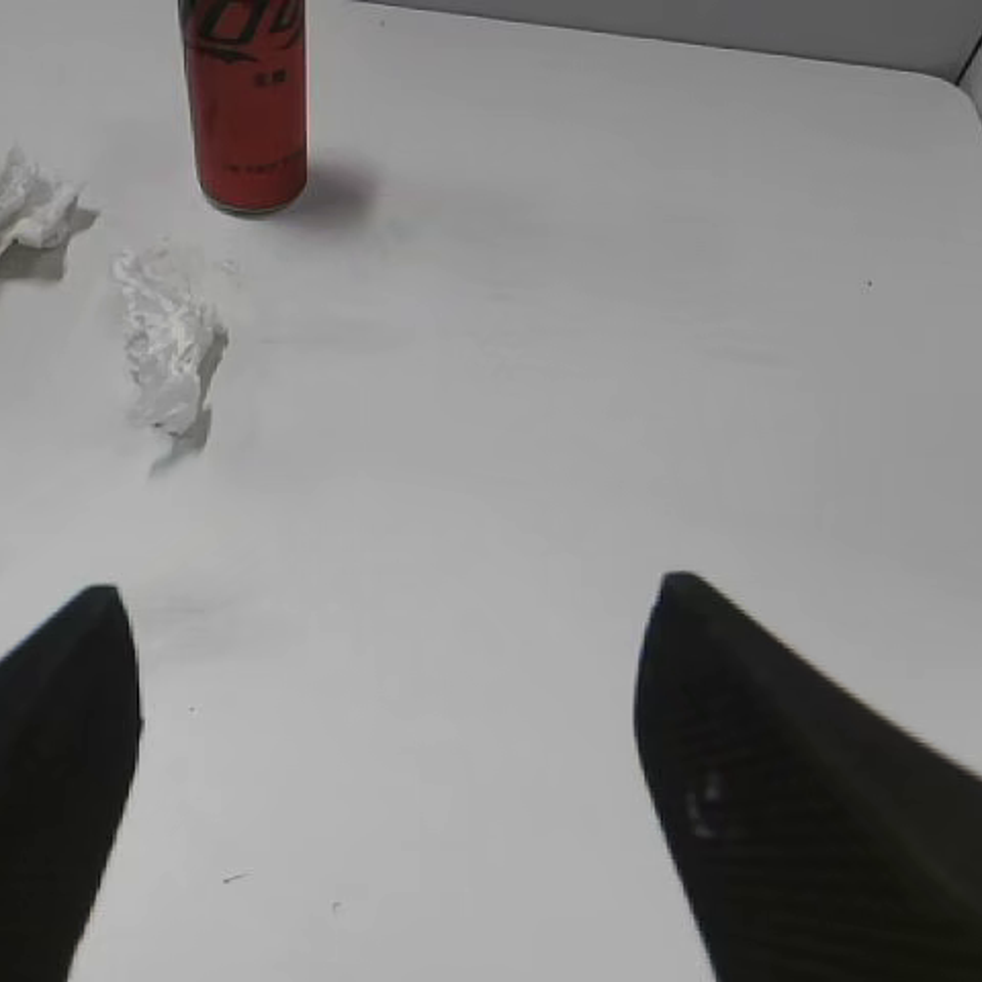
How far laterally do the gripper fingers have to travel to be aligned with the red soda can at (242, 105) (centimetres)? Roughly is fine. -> Left: 6 centimetres.
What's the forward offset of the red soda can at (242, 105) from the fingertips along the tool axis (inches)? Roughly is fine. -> 14 inches.
